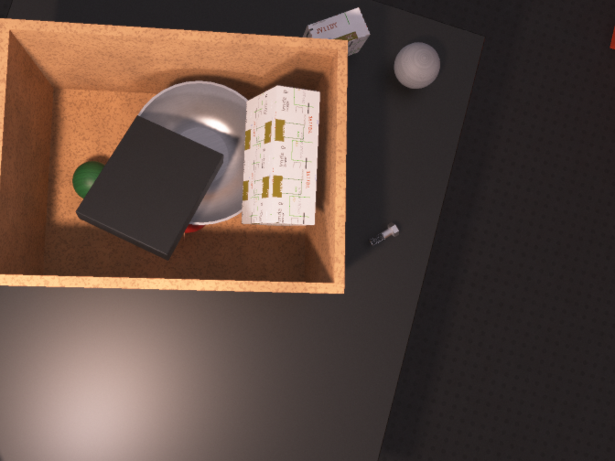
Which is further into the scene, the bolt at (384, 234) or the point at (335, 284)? the bolt at (384, 234)
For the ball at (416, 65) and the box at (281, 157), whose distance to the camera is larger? the ball
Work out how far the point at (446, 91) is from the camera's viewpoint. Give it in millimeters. 1019 mm
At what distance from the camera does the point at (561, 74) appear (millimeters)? 1813 mm
